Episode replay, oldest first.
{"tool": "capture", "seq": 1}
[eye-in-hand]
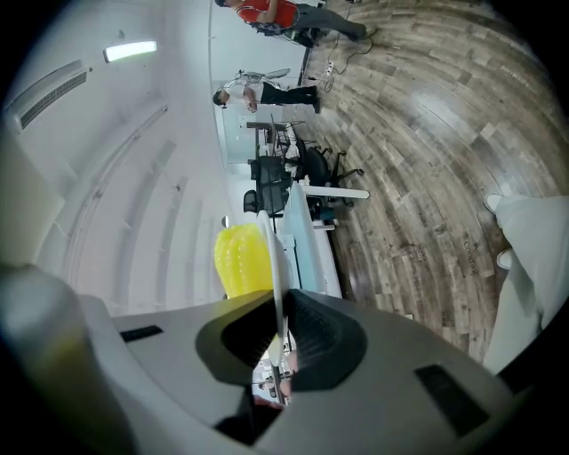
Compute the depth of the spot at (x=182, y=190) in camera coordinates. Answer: 3.93 m
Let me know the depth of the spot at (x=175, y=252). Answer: 3.45 m
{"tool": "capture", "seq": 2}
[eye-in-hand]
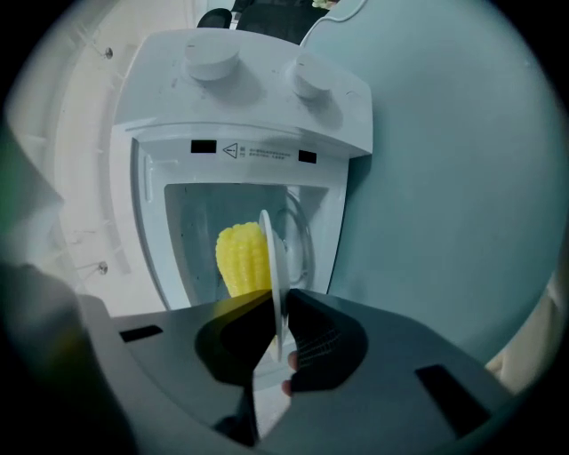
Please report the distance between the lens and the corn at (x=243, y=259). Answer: 0.10 m
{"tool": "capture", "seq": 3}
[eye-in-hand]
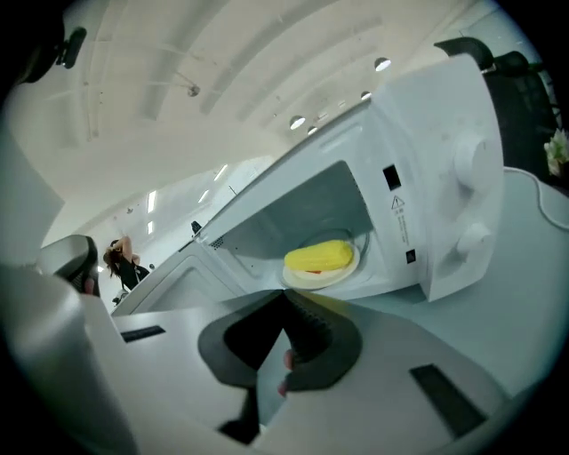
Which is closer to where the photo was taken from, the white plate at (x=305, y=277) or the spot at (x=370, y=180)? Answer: The spot at (x=370, y=180)
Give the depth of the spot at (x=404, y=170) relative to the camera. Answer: 0.09 m
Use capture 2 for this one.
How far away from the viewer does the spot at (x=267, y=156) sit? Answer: 0.12 m
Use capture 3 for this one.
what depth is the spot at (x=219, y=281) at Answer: 0.28 m
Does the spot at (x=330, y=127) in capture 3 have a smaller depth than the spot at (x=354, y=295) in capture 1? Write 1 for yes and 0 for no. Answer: 1
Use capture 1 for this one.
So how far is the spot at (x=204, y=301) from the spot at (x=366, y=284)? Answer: 5.87 m
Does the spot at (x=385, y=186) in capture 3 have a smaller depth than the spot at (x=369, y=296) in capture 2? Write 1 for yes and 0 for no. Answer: 1
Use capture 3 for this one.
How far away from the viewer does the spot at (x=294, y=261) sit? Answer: 0.29 m
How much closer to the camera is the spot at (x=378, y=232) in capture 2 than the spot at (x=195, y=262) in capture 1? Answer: 4.38 m
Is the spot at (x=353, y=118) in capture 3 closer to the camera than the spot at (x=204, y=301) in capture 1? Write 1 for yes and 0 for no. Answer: 1
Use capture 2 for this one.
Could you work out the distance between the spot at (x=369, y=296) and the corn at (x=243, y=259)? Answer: 0.18 m
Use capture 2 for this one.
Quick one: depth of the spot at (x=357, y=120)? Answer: 0.11 m
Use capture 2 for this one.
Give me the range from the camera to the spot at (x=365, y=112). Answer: 0.11 m
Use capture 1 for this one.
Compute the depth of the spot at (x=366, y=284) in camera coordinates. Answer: 1.22 m
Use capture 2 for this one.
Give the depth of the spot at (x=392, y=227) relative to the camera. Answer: 0.13 m
